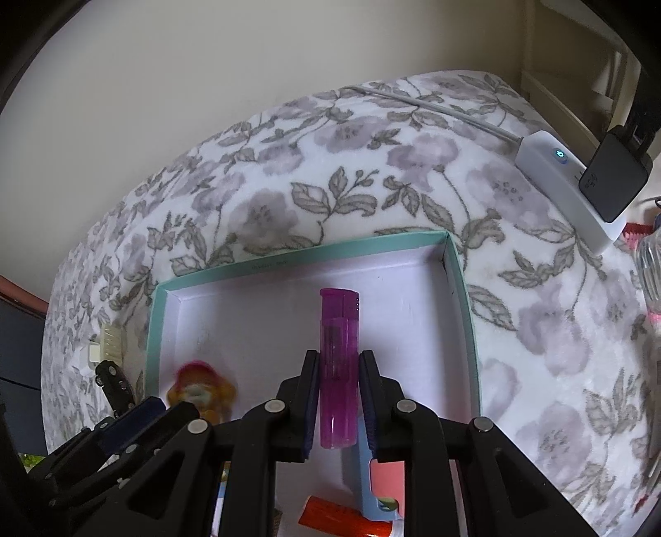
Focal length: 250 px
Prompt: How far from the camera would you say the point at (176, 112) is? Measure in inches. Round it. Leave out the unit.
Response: 10

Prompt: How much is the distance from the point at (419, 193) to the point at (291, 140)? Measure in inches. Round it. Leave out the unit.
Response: 6

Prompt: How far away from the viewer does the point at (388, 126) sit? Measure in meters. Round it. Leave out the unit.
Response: 0.21

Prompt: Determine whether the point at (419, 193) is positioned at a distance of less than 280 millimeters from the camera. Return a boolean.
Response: true

